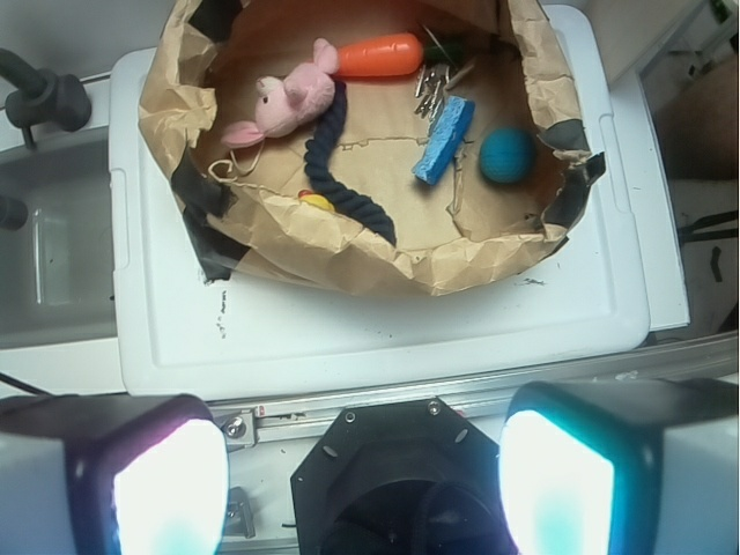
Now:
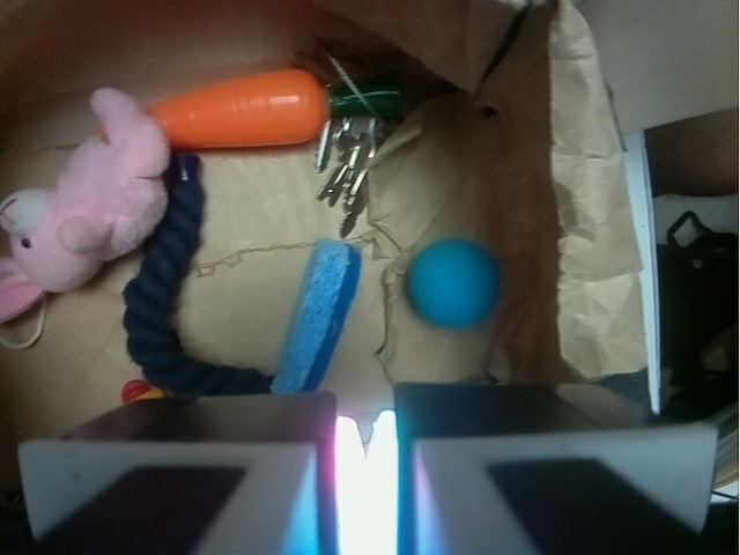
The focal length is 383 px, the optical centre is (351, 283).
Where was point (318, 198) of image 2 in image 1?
[415, 112]
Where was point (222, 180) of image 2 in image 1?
[358, 99]
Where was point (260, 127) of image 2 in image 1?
[386, 64]
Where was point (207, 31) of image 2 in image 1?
[361, 21]
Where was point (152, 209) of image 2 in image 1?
[328, 93]
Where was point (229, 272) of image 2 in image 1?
[359, 149]
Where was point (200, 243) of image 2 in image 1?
[344, 131]
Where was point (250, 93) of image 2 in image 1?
[382, 46]
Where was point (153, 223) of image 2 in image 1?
[327, 103]
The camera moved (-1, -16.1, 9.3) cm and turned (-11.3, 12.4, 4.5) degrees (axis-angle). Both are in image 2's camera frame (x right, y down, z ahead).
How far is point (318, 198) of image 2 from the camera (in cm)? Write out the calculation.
Match in image 1: (415, 112)
Lens distortion: small
With the camera's turn undone = (415, 112) rotated by (11.3, -12.4, -4.5) degrees = (316, 12)
Disparity in y = 12 - 198 = -186 px
Pixels from centre = 12 - 283 = -271 px
Depth = (focal length × move down - pixels from centre × move ahead) / disparity = (383 × (-16.1) - (-271) × 9.3) / (-186) = (-6166.3 - (-2520.3)) / (-186) = -3646 / (-186) = 19.6 cm
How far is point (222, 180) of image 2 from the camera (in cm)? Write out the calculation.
Match in image 1: (358, 99)
Lens distortion: small
With the camera's turn undone = (358, 99) rotated by (11.3, -12.4, -4.5) degrees = (249, -8)
Disparity in y = -8 - 180 = -188 px
Pixels from centre = -8 - 283 = -291 px
Depth = (focal length × move down - pixels from centre × move ahead) / disparity = (383 × (-16.1) - (-291) × 9.3) / (-188) = (-6166.3 - (-2706.3)) / (-188) = -3460 / (-188) = 18.4 cm
